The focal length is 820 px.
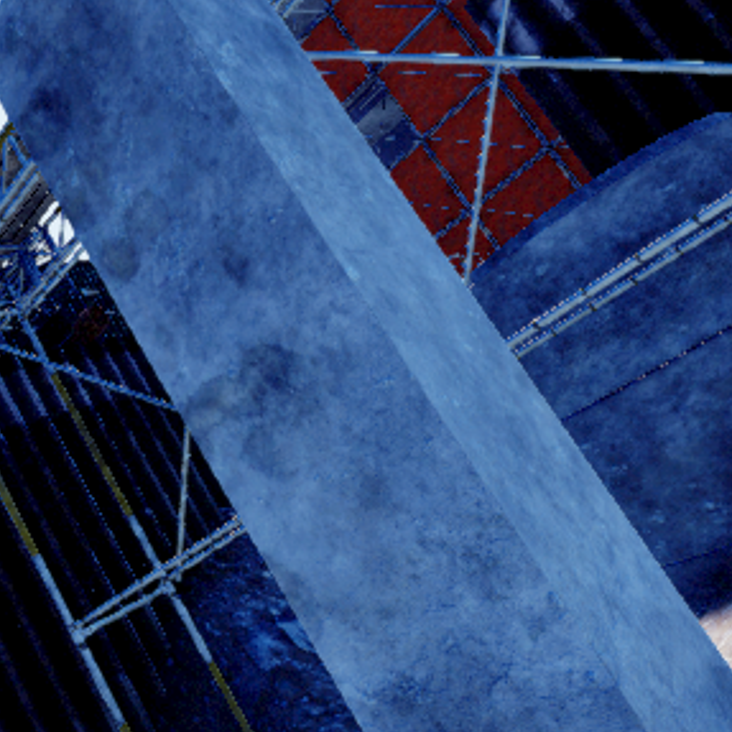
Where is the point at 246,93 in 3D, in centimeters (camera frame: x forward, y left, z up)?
(196, 30, 65)

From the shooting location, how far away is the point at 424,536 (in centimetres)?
182

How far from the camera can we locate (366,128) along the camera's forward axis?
1727 inches

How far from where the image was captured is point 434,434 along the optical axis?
177 centimetres

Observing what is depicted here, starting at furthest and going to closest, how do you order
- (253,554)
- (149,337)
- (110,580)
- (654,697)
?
(253,554) > (110,580) > (149,337) > (654,697)

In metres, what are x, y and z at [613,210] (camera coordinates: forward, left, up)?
(7.43, -1.97, 1.29)

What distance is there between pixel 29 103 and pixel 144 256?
0.59 meters

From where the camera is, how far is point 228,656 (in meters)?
11.4

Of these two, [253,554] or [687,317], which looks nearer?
[687,317]

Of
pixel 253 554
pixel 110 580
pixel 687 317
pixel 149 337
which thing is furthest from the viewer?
pixel 253 554

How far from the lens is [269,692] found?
1075 centimetres

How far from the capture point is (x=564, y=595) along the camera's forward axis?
173 centimetres

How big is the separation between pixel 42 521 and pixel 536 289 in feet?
24.6

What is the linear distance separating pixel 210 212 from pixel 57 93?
61 centimetres

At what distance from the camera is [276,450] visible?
6.42 feet

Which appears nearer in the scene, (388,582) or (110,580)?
(388,582)

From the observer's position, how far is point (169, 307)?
6.70ft

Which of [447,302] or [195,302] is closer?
[195,302]

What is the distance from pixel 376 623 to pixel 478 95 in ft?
125

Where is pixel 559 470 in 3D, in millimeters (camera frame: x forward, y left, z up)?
(2086, -441, -254)

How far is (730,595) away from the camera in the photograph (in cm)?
722

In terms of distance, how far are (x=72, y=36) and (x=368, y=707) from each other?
185 centimetres

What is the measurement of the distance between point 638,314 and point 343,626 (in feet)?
19.6
